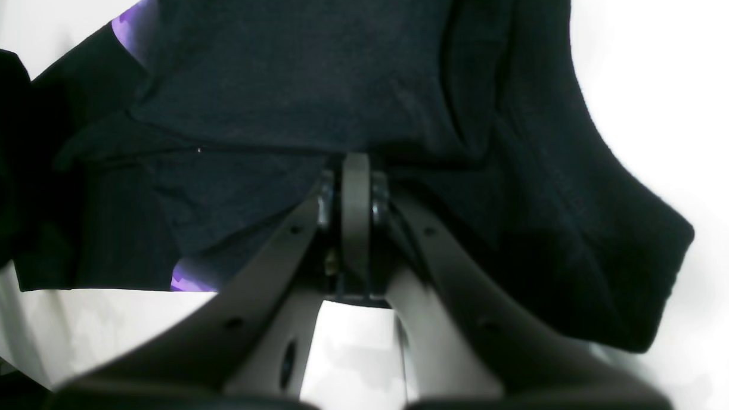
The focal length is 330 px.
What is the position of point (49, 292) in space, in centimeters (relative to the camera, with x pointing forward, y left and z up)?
(32.2, 31.8, -8.9)

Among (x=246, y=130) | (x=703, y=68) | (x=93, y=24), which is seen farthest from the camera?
(x=93, y=24)

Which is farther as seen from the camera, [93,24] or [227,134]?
[93,24]

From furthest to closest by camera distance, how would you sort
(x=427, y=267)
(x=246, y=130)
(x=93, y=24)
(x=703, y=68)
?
(x=93, y=24) → (x=246, y=130) → (x=703, y=68) → (x=427, y=267)

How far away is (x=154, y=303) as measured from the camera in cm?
24.1

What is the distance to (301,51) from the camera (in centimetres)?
14.6

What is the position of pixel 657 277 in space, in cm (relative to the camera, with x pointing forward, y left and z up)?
(11.1, -10.0, -2.5)

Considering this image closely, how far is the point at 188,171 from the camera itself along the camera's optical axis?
18.6 centimetres

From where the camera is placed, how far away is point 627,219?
112 mm

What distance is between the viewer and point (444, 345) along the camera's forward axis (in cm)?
6.3

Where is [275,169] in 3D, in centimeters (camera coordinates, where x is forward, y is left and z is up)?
(16.3, 4.4, 1.8)

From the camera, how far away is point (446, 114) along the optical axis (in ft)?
0.40

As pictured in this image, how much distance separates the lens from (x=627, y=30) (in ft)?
0.38

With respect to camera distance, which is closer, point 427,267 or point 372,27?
point 427,267

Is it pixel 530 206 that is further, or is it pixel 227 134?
pixel 227 134

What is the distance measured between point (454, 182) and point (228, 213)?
0.12 meters

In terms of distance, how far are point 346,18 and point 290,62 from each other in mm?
32

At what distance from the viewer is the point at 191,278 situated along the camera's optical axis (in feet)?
0.66

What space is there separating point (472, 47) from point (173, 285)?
0.22 meters

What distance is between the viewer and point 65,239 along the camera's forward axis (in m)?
0.27

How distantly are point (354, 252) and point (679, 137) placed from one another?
0.390 feet

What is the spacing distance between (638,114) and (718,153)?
27mm

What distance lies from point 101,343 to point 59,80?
0.736 feet
